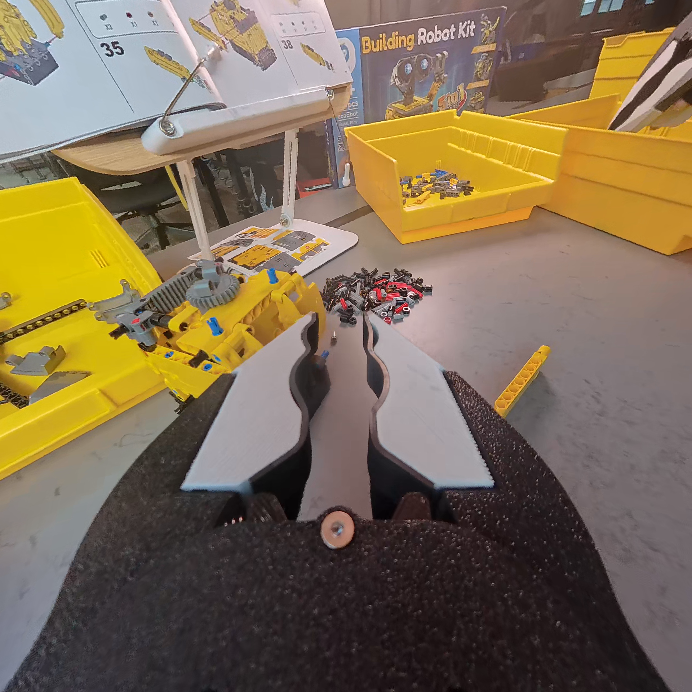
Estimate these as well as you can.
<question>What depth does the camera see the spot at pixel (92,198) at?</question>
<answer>29.3 centimeters</answer>
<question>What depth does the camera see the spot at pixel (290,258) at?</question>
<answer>38.6 centimeters</answer>
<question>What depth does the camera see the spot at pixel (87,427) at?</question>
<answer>21.9 centimeters</answer>
